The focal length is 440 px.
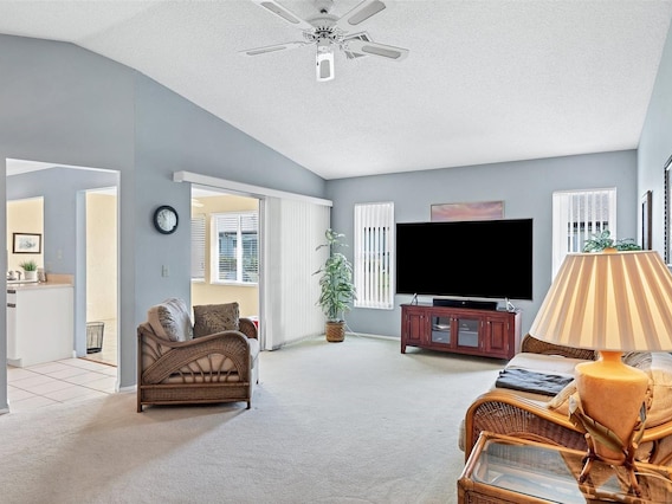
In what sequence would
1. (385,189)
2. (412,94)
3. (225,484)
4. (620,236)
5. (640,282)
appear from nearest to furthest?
1. (640,282)
2. (225,484)
3. (412,94)
4. (620,236)
5. (385,189)

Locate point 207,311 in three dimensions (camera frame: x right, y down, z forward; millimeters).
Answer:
(-1248, 581, 4288)

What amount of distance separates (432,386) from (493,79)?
2.92 meters

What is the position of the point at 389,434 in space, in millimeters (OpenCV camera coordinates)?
(393, 1333, 3204)

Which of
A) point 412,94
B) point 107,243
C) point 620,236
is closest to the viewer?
point 412,94

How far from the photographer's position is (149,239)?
4528 millimetres

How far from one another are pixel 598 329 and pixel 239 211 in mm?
6959

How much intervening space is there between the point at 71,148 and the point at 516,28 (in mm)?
3883

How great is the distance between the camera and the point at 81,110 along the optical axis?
408 centimetres

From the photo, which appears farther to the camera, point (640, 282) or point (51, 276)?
point (51, 276)

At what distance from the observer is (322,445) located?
3.03 m

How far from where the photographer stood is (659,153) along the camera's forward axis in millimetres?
3217

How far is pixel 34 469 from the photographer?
8.92 ft

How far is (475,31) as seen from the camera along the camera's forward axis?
329cm

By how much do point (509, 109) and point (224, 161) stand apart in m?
3.26

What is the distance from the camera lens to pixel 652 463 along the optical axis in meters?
1.70

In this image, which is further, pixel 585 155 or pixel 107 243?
pixel 107 243

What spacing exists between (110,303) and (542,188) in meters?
7.19

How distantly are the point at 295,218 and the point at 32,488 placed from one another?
4.47m

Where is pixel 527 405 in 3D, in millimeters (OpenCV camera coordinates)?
(857, 687, 1966)

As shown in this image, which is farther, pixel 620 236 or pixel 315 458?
pixel 620 236

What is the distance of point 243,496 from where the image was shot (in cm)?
241

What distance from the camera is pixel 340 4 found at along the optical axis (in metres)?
3.08
